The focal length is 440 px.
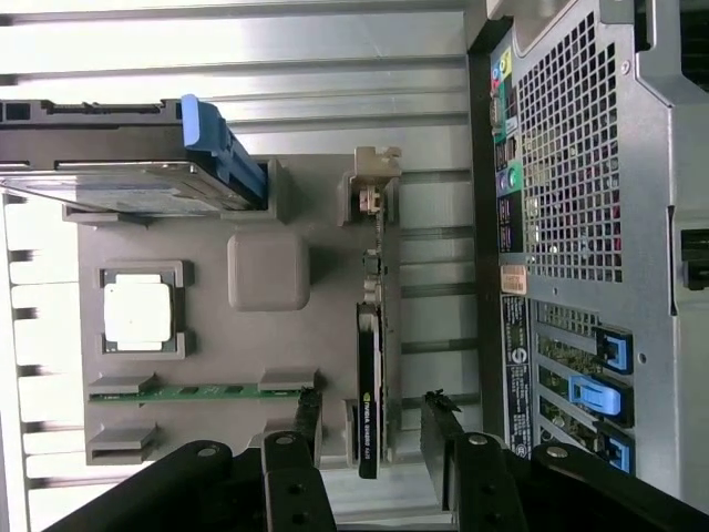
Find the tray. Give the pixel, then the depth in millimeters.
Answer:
(265,350), 299 millimeters

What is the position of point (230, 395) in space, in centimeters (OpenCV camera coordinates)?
(-7.8, 7.9, 27.7)

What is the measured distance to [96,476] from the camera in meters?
0.304

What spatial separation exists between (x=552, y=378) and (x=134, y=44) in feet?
1.160

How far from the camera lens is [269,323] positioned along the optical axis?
0.298 meters

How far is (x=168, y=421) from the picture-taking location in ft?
0.972

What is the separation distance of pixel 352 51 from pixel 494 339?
221mm

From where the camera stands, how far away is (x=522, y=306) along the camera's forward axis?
29.3 centimetres

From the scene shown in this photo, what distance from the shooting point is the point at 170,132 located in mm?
147

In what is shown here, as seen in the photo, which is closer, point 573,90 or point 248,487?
point 248,487

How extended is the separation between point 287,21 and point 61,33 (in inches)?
6.12

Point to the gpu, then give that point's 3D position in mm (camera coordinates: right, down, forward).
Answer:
(370,391), at (9, 63, 227)

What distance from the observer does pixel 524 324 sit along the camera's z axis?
0.963 ft

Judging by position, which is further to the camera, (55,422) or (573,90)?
(55,422)

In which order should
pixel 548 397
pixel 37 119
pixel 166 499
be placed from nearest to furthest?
pixel 166 499 < pixel 37 119 < pixel 548 397

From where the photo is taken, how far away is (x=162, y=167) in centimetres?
15.2

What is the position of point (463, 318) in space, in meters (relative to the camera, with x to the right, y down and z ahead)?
(0.078, 0.034, 0.309)

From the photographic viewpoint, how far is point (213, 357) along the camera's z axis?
11.69 inches

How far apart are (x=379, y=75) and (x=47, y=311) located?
28.4cm
